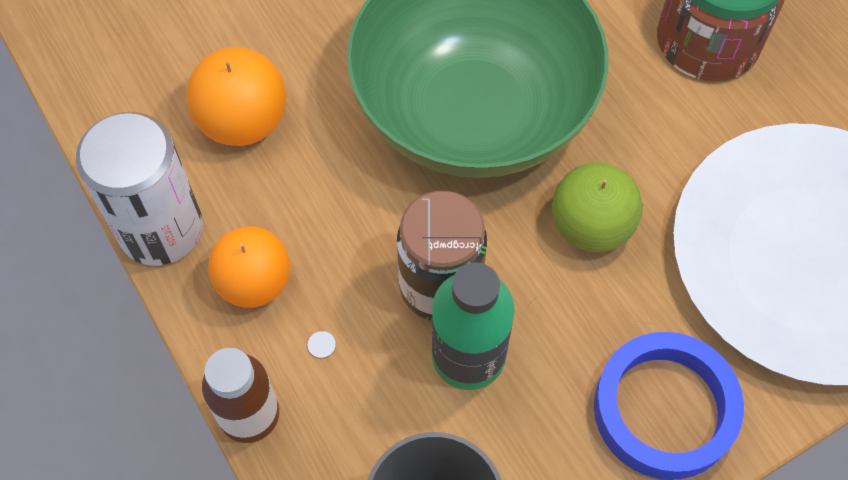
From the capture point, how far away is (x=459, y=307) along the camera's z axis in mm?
715

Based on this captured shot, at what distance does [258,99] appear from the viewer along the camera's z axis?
2.790 feet

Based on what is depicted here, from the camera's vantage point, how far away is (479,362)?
76.2cm

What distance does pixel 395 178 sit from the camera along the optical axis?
2.920 feet

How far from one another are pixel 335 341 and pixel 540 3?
323 mm

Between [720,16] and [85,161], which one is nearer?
[85,161]

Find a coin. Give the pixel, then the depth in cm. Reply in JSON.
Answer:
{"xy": [321, 344], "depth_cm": 82.7}

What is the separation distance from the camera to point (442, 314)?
73.3 cm

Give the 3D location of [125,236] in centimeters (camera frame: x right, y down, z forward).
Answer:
(-21.6, -0.3, 81.1)

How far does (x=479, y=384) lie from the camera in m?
0.806

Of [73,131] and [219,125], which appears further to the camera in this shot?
[73,131]

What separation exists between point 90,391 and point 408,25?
1090 mm

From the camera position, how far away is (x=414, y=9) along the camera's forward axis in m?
0.918

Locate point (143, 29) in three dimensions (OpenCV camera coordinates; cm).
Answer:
(-23.8, -17.8, 95.2)

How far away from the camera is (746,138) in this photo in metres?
0.879

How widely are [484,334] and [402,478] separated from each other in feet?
0.356

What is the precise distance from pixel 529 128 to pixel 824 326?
0.889ft

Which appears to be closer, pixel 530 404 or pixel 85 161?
pixel 85 161
